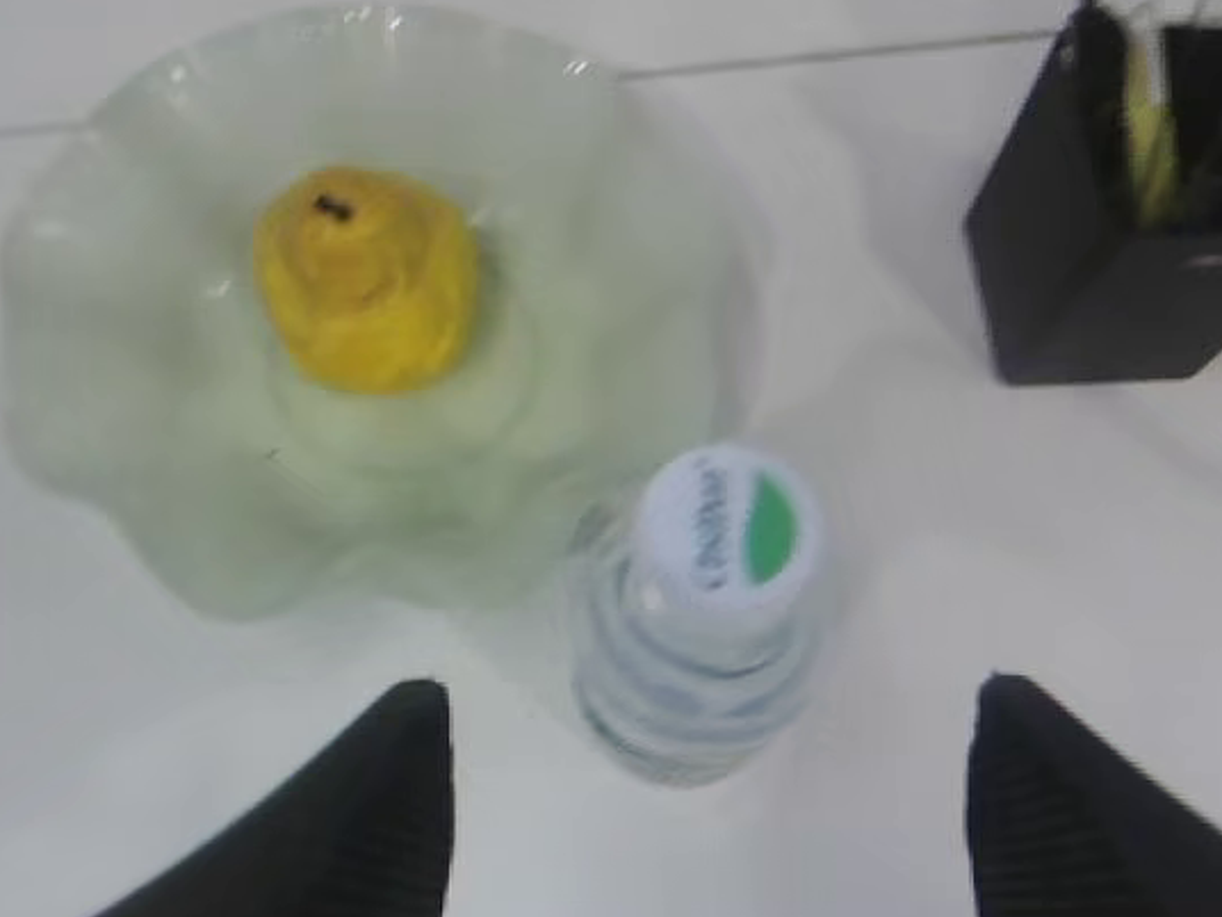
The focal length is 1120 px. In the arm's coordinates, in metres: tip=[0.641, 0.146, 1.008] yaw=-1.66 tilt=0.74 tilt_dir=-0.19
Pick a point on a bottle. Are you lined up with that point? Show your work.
Bottle: at (694, 578)
Going straight down, the gripper lands at: (626, 851)
Error right in the image: about 0.003 m
Error up in the image: about 0.036 m
Image right, in the arm's axes = (cos(yaw), sin(yaw)) = (cos(-1.66), sin(-1.66)) = (-0.089, -0.996)
Image up, in the arm's axes = (-sin(yaw), cos(yaw)) = (0.996, -0.089)
Move = error right * image right + error up * image up = 0.003 * (-0.089, -0.996) + 0.036 * (0.996, -0.089) = (0.036, -0.006) m
Target = tip + move = (0.641, 0.146) + (0.036, -0.006) = (0.677, 0.140) m
Length of the move = sqrt(0.036^2 + (-0.006)^2) = 0.036 m
Lined up (within 0.02 m)? 0.036 >= 0.02, so no
